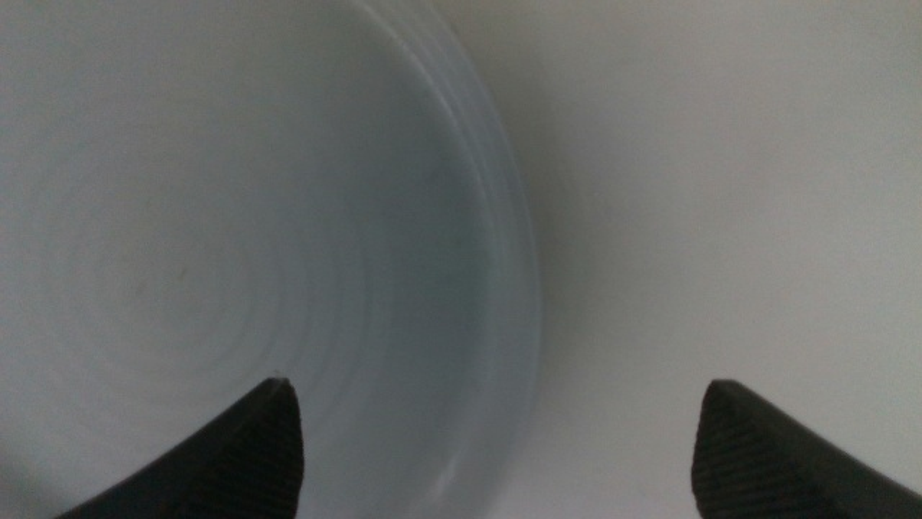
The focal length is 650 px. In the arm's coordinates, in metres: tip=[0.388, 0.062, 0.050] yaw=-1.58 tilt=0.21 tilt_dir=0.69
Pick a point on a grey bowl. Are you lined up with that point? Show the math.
Grey bowl: at (216, 260)
Spot straight below the gripper: (514, 340)
Error right in the image ≈ -0.078 m
Error up in the image ≈ 0.020 m
Image right, in the arm's axes = (cos(yaw), sin(yaw)) = (cos(-1.58), sin(-1.58)) = (-0.009, -1.000)
Image up, in the arm's axes = (-sin(yaw), cos(yaw)) = (1.000, -0.009)
Move = error right × image right + error up × image up = -0.078 × (-0.009, -1.000) + 0.020 × (1.000, -0.009) = (0.021, 0.078) m
Target = tip + move = (0.388, 0.062) + (0.021, 0.078) = (0.409, 0.140) m
Length of the move = √(0.021² + 0.078²) = 0.081 m
Lined up (within 0.02 m)? 0.081 ≥ 0.02, so no
